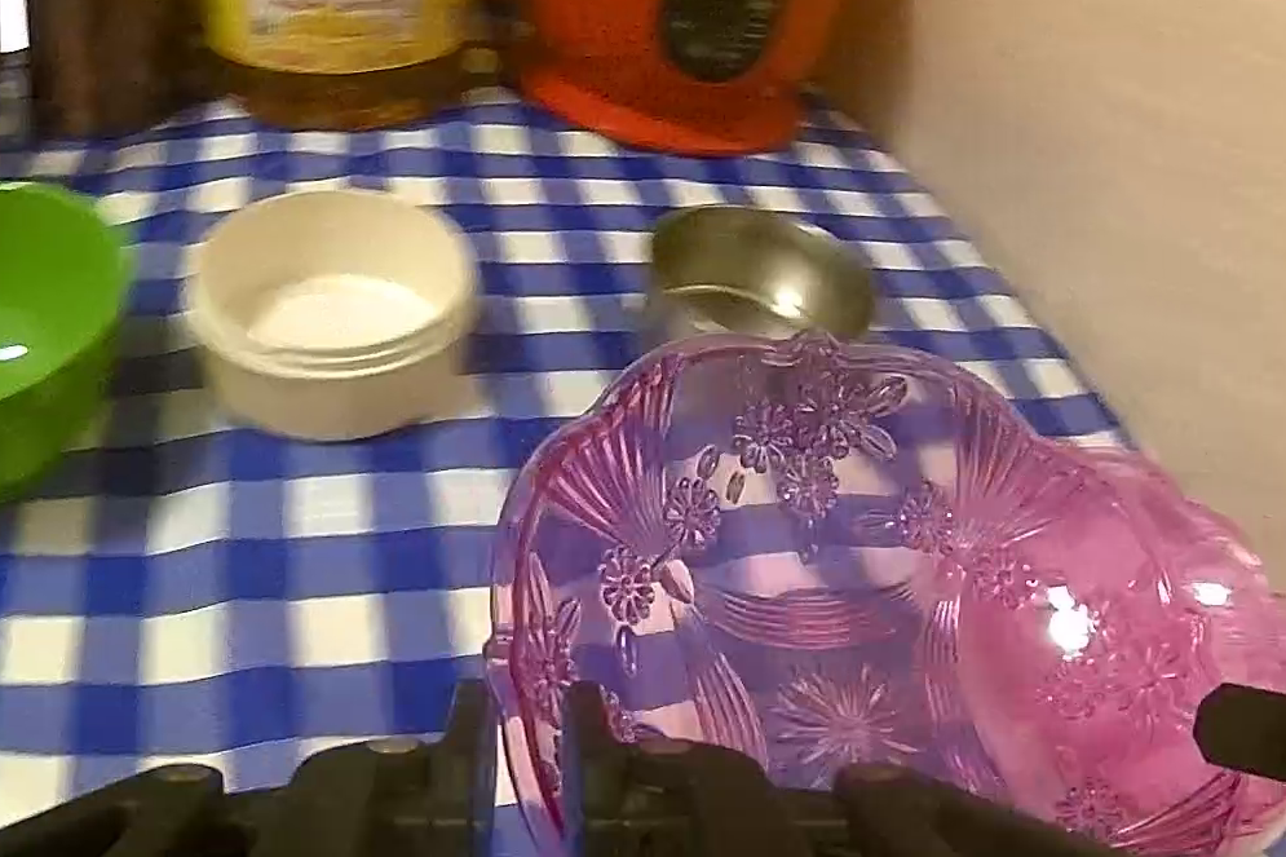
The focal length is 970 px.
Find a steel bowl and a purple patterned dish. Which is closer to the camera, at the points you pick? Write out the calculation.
Steel bowl: at (750, 270), depth ≈ 46.1 cm
Purple patterned dish: at (814, 556), depth ≈ 22.4 cm
Comparison: 22.4 < 46.1
Closer to the camera: purple patterned dish
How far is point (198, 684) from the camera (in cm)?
30.1
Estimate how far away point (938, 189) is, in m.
0.596
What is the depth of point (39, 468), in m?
0.330
